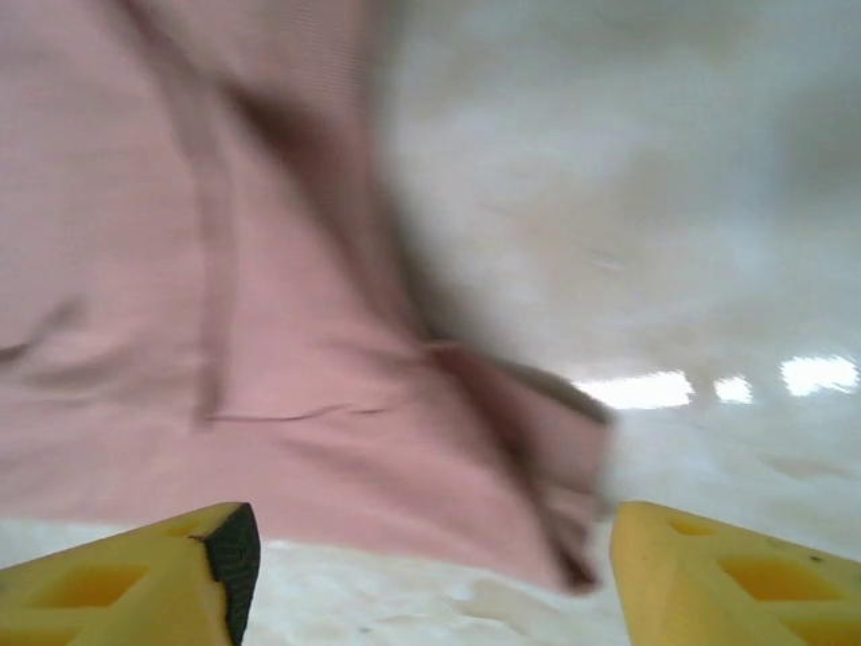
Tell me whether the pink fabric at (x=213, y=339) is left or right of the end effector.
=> Left
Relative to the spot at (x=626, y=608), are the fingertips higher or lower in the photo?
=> Higher
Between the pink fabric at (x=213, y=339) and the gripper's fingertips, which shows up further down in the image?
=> The gripper's fingertips
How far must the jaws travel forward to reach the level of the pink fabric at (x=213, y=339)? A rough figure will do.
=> 12 centimeters
